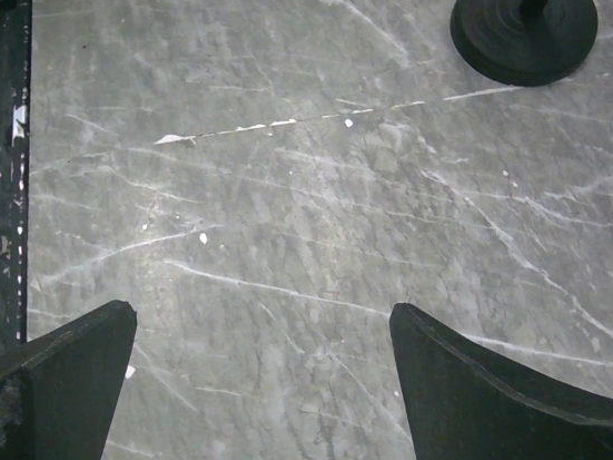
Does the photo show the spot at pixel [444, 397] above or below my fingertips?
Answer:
Below.
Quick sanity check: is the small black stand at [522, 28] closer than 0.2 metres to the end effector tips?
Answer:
No.
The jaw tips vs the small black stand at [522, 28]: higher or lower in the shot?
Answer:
Lower.
